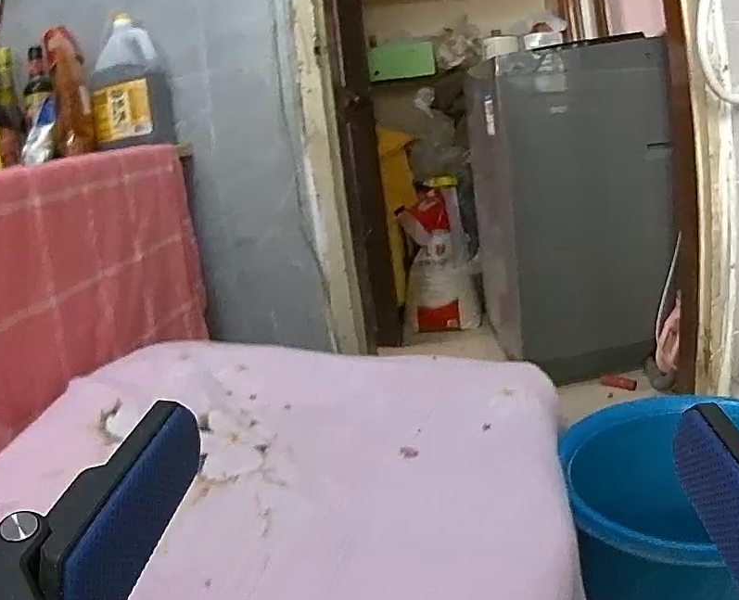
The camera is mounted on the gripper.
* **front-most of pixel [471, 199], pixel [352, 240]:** pixel [352, 240]
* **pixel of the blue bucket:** [658, 568]
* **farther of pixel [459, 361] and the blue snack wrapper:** Not visible.
